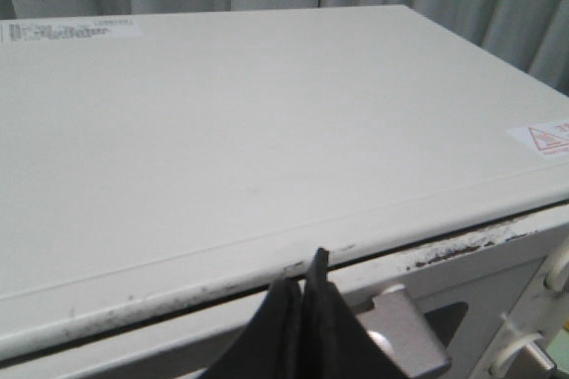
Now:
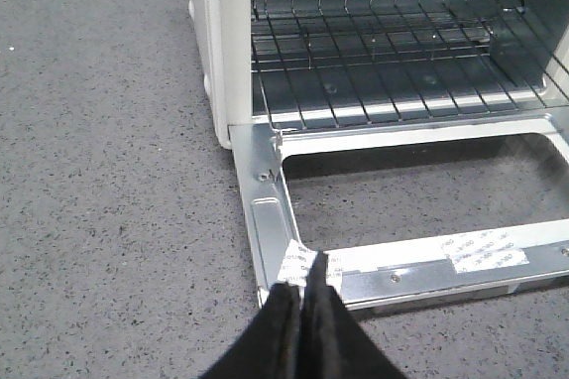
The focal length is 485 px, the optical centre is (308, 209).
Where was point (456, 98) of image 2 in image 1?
out of view
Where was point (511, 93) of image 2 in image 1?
out of view
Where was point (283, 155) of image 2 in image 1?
out of view
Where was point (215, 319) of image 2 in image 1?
out of view
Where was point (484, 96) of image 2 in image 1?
out of view
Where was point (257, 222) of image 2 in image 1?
out of view
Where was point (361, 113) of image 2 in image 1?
out of view
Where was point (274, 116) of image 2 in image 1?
out of view
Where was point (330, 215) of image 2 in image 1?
out of view
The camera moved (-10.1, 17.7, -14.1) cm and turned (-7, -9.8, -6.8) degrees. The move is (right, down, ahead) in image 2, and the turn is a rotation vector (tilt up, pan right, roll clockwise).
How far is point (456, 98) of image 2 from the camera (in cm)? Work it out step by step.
Same point in image 1: out of view, so can't triangulate
Estimated depth ≈ 41.0 cm
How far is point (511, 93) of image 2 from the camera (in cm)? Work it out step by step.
Same point in image 1: out of view, so can't triangulate
Estimated depth ≈ 42.2 cm
